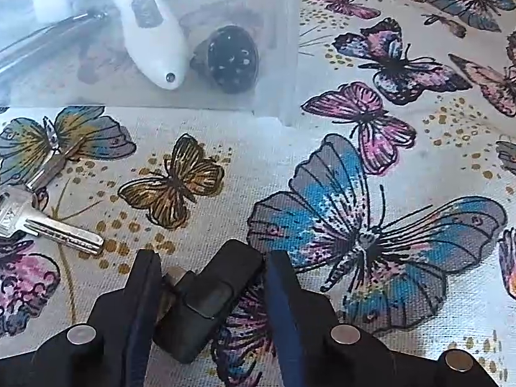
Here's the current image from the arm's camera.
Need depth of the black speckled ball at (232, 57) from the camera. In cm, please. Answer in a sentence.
The black speckled ball at (232, 57) is at a depth of 15.6 cm.
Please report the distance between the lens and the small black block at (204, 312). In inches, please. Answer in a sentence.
From the lens, the small black block at (204, 312) is about 4.4 in away.
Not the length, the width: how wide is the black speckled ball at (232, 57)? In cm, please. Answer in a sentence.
From the image, the width of the black speckled ball at (232, 57) is estimated at 2.3 cm.
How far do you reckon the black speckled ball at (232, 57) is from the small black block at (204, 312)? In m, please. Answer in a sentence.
The straight-line distance between the black speckled ball at (232, 57) and the small black block at (204, 312) is 0.101 m.
